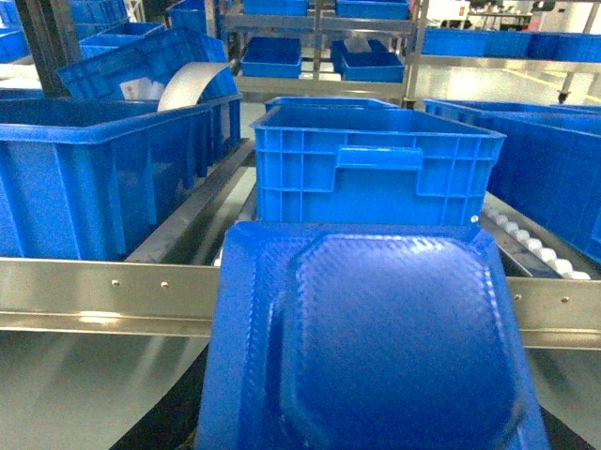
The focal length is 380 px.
The z-distance from the camera to the spot at <176, 46> is 82 cm.
When the spot at <421, 210> and the spot at <400, 116> are compared by distance to the camera, the closer is the spot at <421, 210>.
Between the spot at <230, 106> and the spot at <99, 202>, the one lying at greater depth is the spot at <230, 106>.
Along the camera's viewing axis, the spot at <59, 278> is 43 cm out.
From where the picture was taken, the spot at <559, 250> is about 61 cm away.
The 3D distance between the spot at <559, 250> and the spot at <400, 116> comes to 43 cm.
